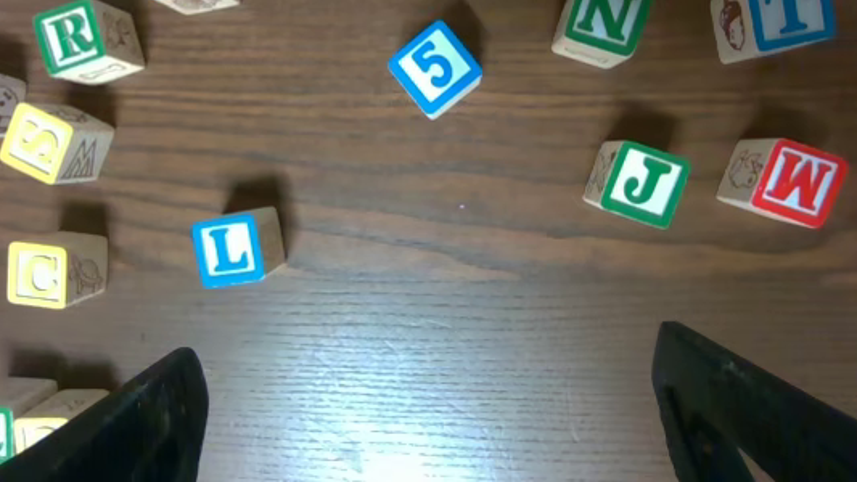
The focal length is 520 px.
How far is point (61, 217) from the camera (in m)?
0.273
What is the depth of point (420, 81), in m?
0.220
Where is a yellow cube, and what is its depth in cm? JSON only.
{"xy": [55, 147], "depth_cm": 23.8}
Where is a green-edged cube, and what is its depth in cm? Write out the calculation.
Location: (87, 37)
Endpoints: (75, 2), (102, 83)
Size in pixels = √((102 − 75)² + (83 − 2)²) = 85 px
Actual size ≈ 3.9 cm
Depth = focal length × actual size / size in pixels = 520 × 3.9 / 85 = 23.9 cm
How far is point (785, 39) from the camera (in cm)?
20.5
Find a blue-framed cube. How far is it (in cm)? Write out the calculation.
Location: (434, 66)
Endpoints: (413, 41), (459, 99)
Size in pixels = √((459 − 413)² + (99 − 41)²) = 74 px
Actual size ≈ 3.1 cm
Depth = focal length × actual size / size in pixels = 520 × 3.1 / 74 = 21.8 cm
